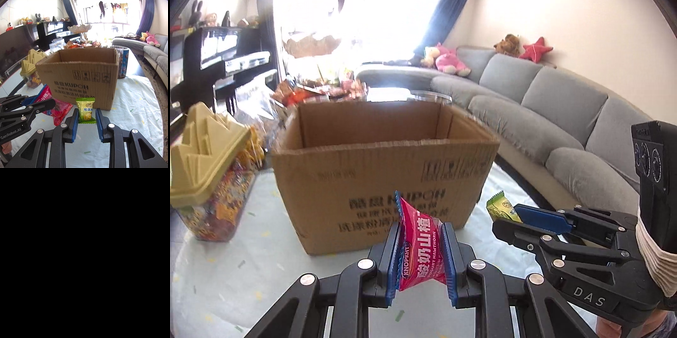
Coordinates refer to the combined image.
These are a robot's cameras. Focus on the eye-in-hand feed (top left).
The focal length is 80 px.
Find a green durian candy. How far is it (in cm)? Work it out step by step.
Location: (86, 111)
Edges: (85, 97), (86, 123)
Size in pixels = √((86 - 85)² + (123 - 97)²) = 26 px
Real size ≈ 3.9 cm
Depth = focal length · real size / size in pixels = 80 · 3.9 / 26 = 12.0 cm
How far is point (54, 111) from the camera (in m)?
0.143
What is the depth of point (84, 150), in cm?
14.9
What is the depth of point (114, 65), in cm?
13.3
